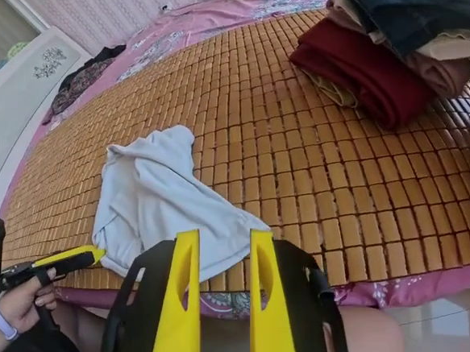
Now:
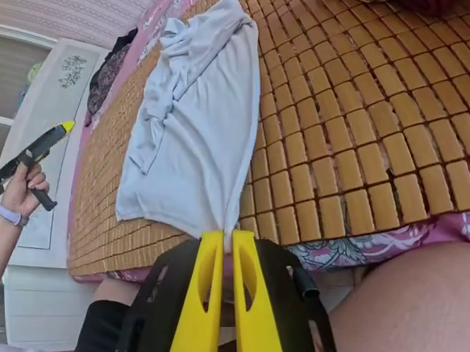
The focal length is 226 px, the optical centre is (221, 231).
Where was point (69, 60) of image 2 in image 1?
[51, 51]
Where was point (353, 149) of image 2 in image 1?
[298, 224]
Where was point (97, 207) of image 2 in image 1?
[36, 213]
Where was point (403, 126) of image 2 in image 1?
[339, 213]
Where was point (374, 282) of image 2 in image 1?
hidden
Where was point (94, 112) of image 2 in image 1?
[57, 113]
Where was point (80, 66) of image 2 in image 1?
[58, 61]
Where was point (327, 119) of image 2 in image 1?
[282, 196]
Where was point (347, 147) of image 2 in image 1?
[294, 221]
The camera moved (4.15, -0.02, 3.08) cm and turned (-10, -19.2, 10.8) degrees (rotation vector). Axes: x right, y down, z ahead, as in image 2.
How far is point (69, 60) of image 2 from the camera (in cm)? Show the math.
Match in image 1: (51, 51)
Lens distortion: too large to triangulate
Estimated depth: about 116.9 cm
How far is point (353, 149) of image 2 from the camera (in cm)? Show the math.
Match in image 1: (298, 224)
Lens distortion: too large to triangulate
Estimated depth: about 17.0 cm
